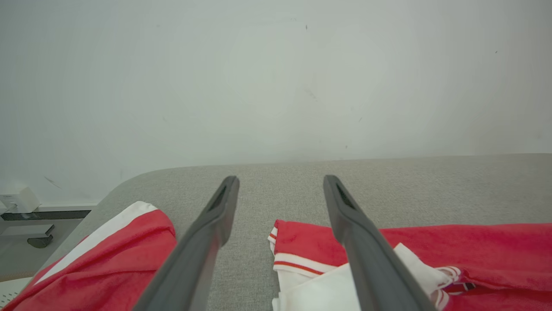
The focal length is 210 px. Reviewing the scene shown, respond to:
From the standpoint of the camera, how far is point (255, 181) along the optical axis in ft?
1.205

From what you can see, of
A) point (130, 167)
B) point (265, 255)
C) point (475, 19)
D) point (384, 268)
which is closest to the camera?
point (384, 268)

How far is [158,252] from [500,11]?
0.926 m

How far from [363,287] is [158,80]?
0.666 meters

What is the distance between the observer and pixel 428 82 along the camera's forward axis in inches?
23.88

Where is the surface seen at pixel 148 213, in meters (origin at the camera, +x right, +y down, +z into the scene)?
(-0.159, 0.059, 0.257)

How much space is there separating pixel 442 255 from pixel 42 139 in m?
1.010

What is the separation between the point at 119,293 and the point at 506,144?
114.0 centimetres

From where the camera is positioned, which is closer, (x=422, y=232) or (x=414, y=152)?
(x=422, y=232)

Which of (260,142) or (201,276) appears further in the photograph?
(260,142)

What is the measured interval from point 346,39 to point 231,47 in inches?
11.65

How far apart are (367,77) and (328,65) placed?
0.117m

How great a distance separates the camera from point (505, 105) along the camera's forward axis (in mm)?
653

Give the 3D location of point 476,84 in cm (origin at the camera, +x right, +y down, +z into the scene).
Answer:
(60.3, -24.4, 61.5)

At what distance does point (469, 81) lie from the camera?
1.999 feet

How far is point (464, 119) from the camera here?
67.3 centimetres

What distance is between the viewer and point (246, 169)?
1.360 feet

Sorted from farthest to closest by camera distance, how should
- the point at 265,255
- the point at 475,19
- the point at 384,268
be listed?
the point at 475,19, the point at 265,255, the point at 384,268

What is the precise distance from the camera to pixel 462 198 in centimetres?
30.9

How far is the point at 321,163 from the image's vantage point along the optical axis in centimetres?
43.0

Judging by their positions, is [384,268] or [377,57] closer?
[384,268]

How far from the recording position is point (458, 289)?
0.179 m

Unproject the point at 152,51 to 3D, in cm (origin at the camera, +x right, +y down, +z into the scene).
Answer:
(-32.0, -29.2, 53.0)
